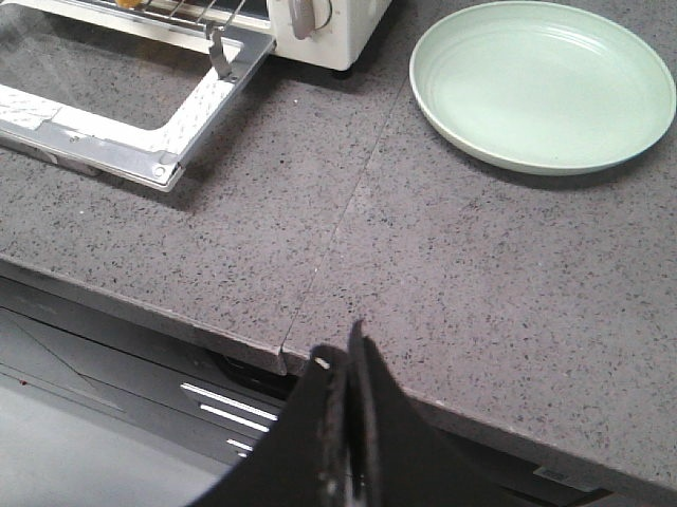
From the camera's point of view, which is nearer: the oven @ <316, 22> or point <179, 54>? -> The oven @ <316, 22>
Say how far point <405, 212> is from the oven @ <316, 22>. In centimeters, please. -> 15.3 cm
Is point <405, 212> further away from the camera than point <402, 67>? (Y/N) -> N
Answer this for the image: point <490, 487> closer to the camera than point <596, 139>? (Y/N) -> Y
How much distance separates the camera from point <98, 462>? In centimeters, please. -> 107.4 cm
Work out how far point <474, 489> is from the camera's viewpoint. In centimeters, please. -> 6.3 cm
How far off is point <402, 67> from point <98, 462>? In centimeters, please. -> 102.0 cm
